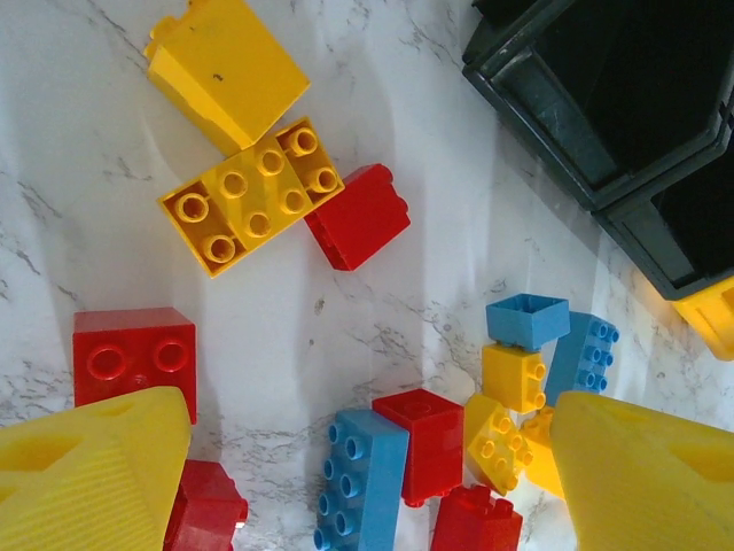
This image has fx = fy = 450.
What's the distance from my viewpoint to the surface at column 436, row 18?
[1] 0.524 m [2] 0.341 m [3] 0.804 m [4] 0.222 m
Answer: [4]
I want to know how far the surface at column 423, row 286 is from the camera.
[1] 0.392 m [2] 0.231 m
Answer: [2]
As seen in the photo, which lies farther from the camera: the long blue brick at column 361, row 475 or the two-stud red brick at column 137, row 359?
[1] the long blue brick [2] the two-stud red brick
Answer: [1]
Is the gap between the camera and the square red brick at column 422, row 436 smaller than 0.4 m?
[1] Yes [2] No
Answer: [1]
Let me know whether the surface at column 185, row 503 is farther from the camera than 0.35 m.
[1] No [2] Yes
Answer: [1]
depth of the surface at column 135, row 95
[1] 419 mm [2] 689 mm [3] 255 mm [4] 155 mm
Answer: [4]
